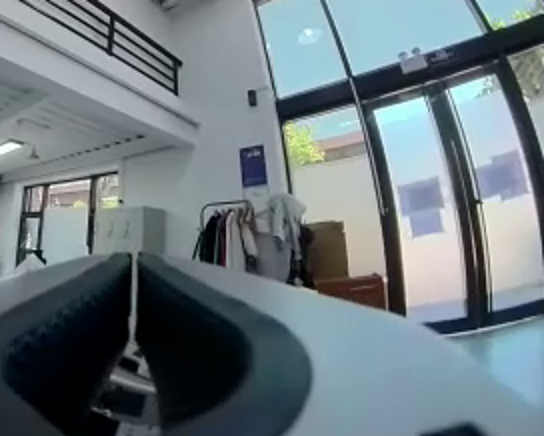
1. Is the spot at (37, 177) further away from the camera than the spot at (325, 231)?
Yes.
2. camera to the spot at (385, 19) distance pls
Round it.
3.5 m.
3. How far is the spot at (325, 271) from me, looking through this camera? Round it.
3.4 m.
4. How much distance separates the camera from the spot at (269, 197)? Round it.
3.4 m.
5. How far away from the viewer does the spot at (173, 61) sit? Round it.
3.8 m.
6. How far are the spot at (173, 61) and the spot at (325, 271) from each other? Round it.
3.4 m.
